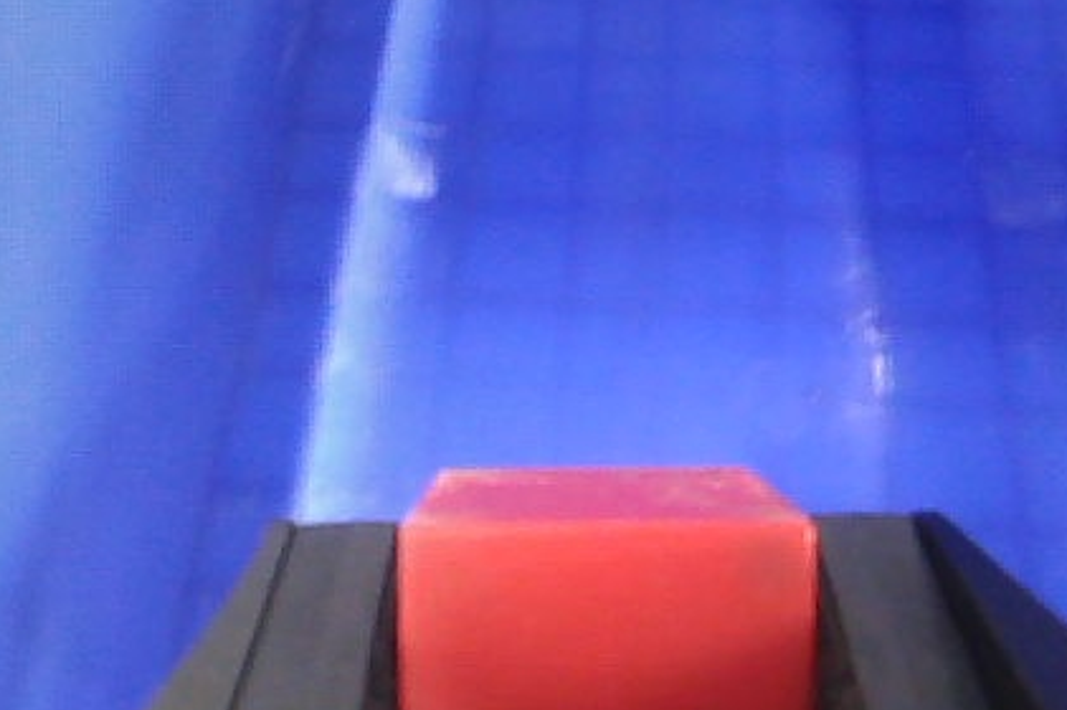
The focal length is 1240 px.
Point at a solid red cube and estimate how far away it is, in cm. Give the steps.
Location: (612, 622)
Opposite edges: (401, 690), (812, 690)
Span in the image = 812 - 401 = 411 px
Actual span: about 3.2 cm
Depth = focal length * actual span / span in the image = 1240 * 3.2 / 411 = 9.7 cm
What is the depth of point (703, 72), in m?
0.428
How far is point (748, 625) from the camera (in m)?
0.096
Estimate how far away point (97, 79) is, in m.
0.264
